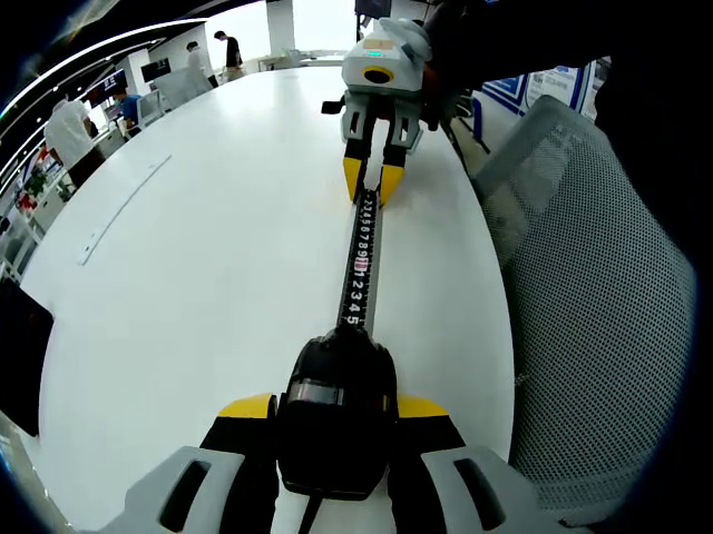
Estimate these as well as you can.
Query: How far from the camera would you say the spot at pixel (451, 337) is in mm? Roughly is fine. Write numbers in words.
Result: one hundred seventy-one millimetres
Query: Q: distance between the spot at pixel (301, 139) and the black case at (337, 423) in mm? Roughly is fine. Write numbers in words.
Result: four hundred eleven millimetres
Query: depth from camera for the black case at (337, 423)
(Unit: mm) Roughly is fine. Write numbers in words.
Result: seventy millimetres
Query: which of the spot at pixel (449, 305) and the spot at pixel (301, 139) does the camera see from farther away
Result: the spot at pixel (301, 139)
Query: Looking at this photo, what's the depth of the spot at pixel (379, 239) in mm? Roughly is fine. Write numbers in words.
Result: two hundred twenty-three millimetres
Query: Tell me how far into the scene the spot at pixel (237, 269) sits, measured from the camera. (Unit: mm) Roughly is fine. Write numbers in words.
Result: two hundred nine millimetres
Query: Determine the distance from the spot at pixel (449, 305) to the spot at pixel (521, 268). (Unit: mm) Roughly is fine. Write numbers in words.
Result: one hundred twenty-two millimetres
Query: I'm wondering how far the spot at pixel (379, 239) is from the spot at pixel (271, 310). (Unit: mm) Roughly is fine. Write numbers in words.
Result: one hundred nineteen millimetres
